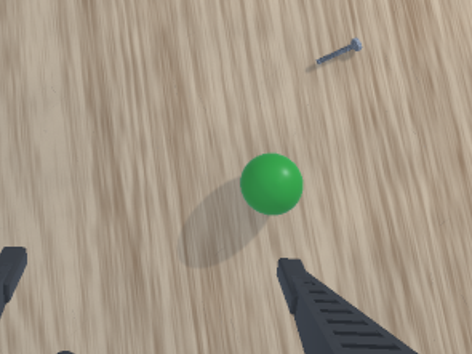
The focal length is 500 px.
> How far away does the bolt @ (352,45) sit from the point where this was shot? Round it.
0.35 m
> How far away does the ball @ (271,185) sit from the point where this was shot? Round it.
0.31 m
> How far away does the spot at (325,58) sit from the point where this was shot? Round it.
0.35 m
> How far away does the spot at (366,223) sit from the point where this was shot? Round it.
0.36 m
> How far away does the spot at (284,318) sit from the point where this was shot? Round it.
0.35 m
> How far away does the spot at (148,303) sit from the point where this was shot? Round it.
0.34 m
